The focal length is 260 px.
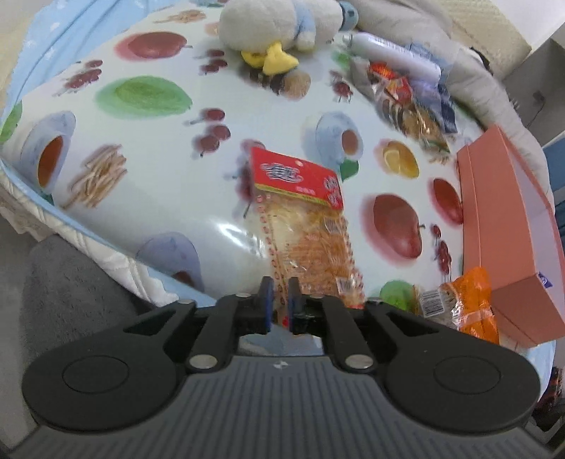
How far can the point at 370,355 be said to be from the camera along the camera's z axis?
0.062 m

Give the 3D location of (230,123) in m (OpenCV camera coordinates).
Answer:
(-0.056, -0.104, 0.262)

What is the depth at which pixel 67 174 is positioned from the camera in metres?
0.174

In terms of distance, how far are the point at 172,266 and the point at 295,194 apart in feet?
0.395

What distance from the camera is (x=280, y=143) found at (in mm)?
278

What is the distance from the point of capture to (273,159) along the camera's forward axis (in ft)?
0.784

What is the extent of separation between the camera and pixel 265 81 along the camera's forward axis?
0.320 meters

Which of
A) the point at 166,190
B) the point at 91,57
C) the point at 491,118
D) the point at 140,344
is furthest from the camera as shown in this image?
the point at 491,118

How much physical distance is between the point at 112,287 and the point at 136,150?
123 mm

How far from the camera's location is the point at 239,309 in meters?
0.099

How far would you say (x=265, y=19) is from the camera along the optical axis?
0.817 feet

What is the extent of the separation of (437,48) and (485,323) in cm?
68.2

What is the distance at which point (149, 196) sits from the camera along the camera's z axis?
19.6 centimetres

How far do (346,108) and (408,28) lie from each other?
0.451 m

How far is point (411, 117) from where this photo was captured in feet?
1.414

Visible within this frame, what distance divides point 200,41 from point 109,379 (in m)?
0.414

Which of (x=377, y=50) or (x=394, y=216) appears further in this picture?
(x=377, y=50)

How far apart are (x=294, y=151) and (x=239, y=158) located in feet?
0.218

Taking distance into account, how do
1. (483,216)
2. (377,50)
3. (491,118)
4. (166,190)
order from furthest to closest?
(491,118) → (377,50) → (483,216) → (166,190)

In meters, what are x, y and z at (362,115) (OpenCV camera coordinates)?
(0.121, -0.161, 0.367)

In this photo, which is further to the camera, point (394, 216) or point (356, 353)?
point (394, 216)

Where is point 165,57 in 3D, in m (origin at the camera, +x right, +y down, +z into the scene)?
(-0.154, -0.217, 0.274)

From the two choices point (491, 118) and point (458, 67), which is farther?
point (491, 118)
